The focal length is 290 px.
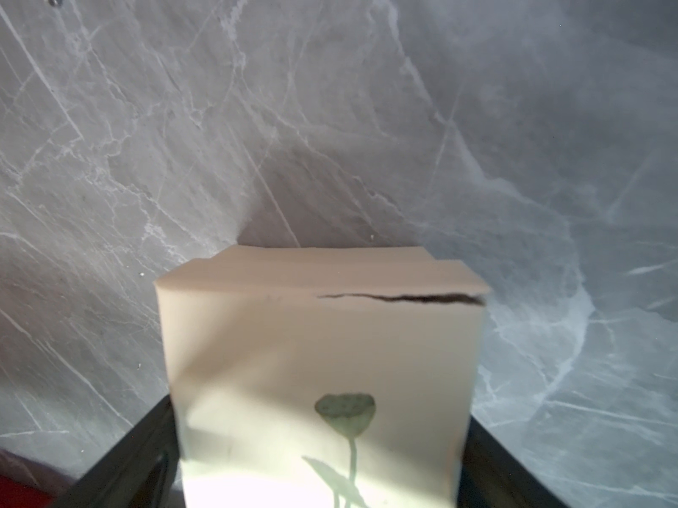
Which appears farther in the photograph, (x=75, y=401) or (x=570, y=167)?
(x=75, y=401)

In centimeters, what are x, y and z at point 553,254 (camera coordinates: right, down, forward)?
(8.6, 0.0, 12.5)

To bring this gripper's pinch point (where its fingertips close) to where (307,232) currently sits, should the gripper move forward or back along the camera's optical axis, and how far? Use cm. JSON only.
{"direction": "forward", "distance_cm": 3.1}

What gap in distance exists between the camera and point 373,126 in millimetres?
114

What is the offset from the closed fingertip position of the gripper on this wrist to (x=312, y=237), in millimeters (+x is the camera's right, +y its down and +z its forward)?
(-2, -56, 32)

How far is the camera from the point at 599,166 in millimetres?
116

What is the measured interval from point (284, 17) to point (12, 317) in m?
0.210

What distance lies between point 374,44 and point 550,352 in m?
0.141

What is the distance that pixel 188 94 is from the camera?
0.113 meters

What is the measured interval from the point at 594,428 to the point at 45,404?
302 millimetres

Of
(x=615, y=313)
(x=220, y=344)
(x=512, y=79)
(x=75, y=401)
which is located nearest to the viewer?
(x=220, y=344)

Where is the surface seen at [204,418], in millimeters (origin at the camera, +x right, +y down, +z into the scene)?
(-39, 45, 80)

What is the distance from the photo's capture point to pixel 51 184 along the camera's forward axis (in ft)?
0.409

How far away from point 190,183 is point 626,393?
0.695ft

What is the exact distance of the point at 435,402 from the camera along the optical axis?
0.251 feet

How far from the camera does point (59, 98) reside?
0.114 m

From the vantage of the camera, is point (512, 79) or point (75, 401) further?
point (75, 401)

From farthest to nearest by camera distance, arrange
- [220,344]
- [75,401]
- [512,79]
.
[75,401]
[512,79]
[220,344]

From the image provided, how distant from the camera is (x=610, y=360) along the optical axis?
0.448 feet

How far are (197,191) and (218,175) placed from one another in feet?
0.042

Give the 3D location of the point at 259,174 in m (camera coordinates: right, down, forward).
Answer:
(-0.035, -0.033, 0.121)

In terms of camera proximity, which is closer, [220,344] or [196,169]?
[220,344]

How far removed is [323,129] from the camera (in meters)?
0.115

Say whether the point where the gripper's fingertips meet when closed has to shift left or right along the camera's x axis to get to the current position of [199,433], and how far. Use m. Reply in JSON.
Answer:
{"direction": "left", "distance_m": 0.031}

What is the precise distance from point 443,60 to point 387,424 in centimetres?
11.6

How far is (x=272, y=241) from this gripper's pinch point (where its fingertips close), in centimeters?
6.7

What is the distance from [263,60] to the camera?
4.29 inches
